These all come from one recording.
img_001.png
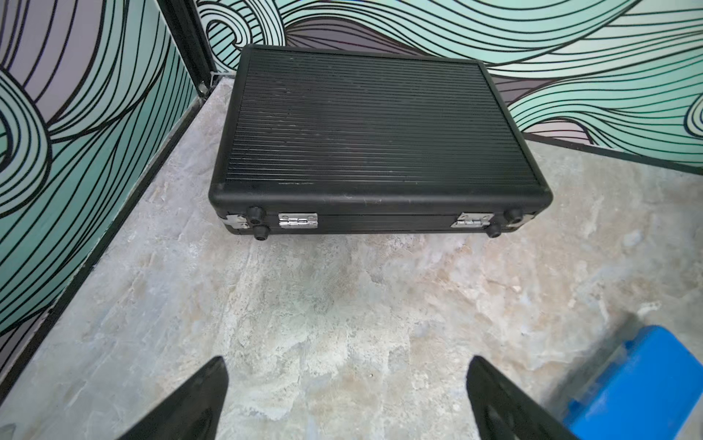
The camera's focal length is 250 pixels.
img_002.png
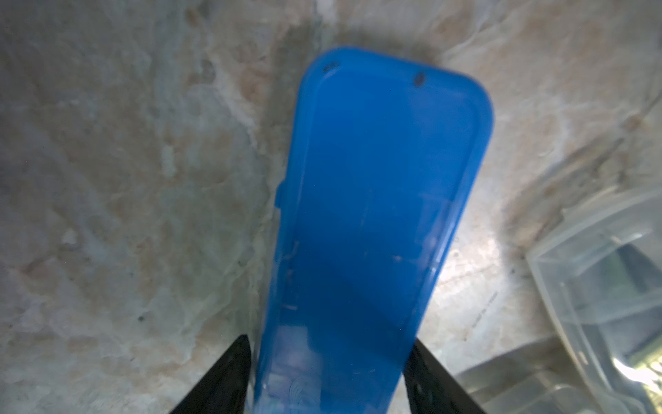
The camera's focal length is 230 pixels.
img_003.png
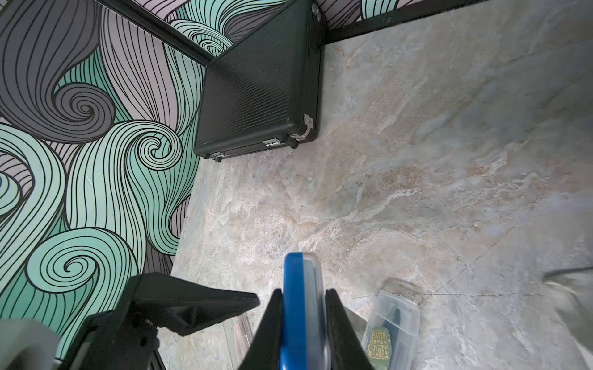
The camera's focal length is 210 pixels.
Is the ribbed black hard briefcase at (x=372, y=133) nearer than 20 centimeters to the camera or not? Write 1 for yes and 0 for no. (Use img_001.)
0
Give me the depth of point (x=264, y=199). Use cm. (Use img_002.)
about 8.4 centimeters
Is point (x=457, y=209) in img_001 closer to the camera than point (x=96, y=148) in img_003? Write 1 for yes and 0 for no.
1
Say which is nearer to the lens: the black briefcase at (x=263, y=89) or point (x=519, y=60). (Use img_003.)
point (x=519, y=60)
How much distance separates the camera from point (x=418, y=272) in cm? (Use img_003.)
about 21.3 centimeters
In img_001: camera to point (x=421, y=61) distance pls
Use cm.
about 29.6 centimeters
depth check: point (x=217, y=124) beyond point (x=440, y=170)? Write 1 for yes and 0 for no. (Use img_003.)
1
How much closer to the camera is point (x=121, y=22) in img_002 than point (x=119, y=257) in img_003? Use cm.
45.1 centimeters
